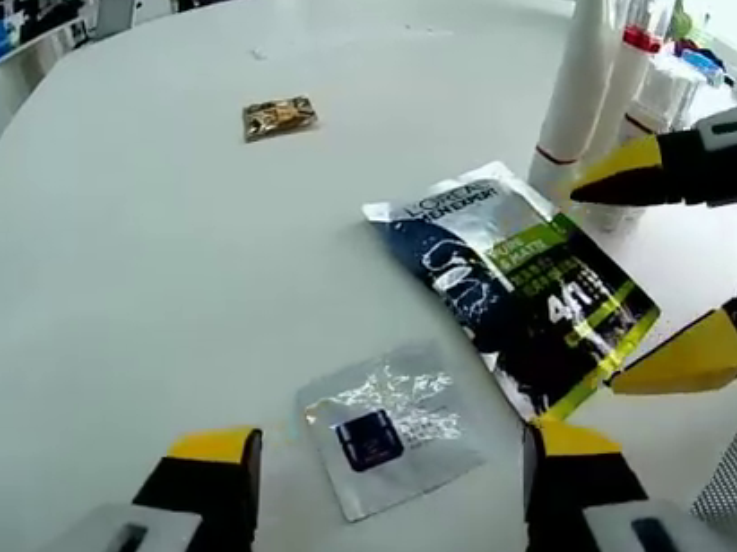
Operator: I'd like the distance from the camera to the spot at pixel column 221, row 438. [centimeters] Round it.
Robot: The depth is 10 cm.
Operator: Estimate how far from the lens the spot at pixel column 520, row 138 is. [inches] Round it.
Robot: That's 12 in.
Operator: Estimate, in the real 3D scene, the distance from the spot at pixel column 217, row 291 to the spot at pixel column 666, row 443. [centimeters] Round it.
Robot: I'd say 25 cm.
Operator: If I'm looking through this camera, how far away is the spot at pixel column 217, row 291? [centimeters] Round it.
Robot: Around 19 cm.
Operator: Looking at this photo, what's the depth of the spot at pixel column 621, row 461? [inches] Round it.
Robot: Close to 3 in.
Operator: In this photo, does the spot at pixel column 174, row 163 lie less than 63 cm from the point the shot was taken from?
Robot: yes
